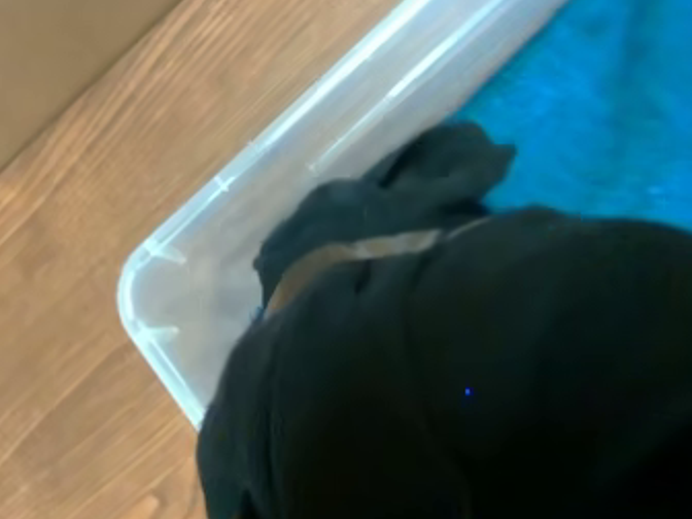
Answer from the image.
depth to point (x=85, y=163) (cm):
46.4
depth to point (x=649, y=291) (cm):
9.3
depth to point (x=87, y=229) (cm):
45.7
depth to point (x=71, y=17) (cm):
41.3
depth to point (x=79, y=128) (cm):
46.9
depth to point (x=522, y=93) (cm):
33.3
